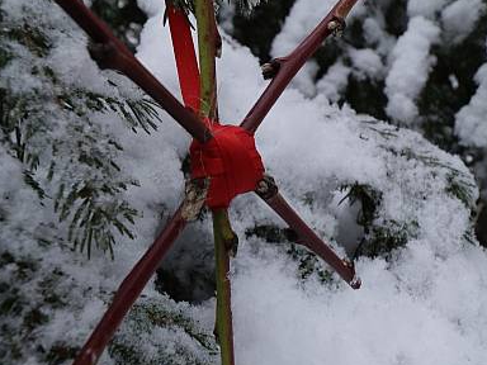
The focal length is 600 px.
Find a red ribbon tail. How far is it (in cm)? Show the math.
Position in the image: (184, 57)
Endpoints: (174, 6), (195, 112)
Size in the image = √((195 − 174)² + (112 − 6)²) = 108 px
Physical size ≈ 3.4 cm
Distance = focal length × physical size / size in the image = 600 × 3.4 / 108 = 18.9 cm
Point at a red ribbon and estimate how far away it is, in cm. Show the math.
Position in the image: (227, 164)
Endpoints: (226, 207), (228, 124)
Size in the image = √((228 − 226)² + (207 − 124)²) = 83 px
Physical size ≈ 2.4 cm
Distance = focal length × physical size / size in the image = 600 × 2.4 / 83 = 17.3 cm
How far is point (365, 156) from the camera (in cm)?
27.8
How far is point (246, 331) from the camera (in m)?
0.21
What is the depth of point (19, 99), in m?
0.16
